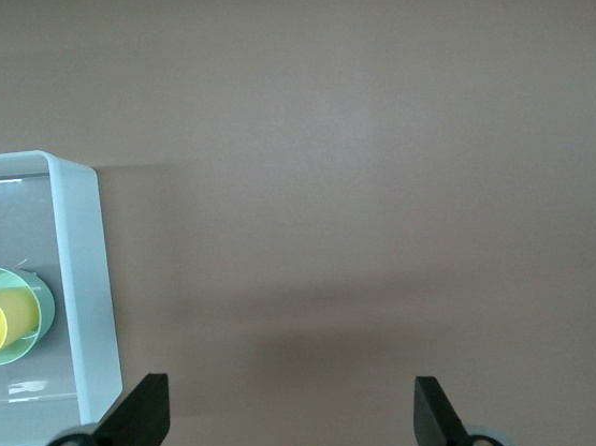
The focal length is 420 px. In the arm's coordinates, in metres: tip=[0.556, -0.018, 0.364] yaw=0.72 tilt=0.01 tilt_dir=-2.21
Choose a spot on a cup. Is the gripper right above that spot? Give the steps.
Cup: pixel (5, 312)
Spot straight below the gripper: (316, 247)
Error right in the picture ≈ -0.339 m
Error up in the picture ≈ -0.053 m
Picture right, in the arm's axes = (cos(yaw), sin(yaw)) = (cos(0.72), sin(0.72)) = (0.752, 0.659)
Picture up, in the arm's axes = (-sin(yaw), cos(yaw)) = (-0.659, 0.752)
Move = error right · picture right + error up · picture up = -0.339 · (0.752, 0.659) + (-0.053) · (-0.659, 0.752) = (-0.220, -0.263) m
Goal = tip + move = (0.556, -0.018) + (-0.220, -0.263) = (0.336, -0.281) m
Distance to move = √((-0.220)² + (-0.263)²) = 0.343 m
Lined up (within 0.02 m)? 0.343 ≥ 0.02, so no
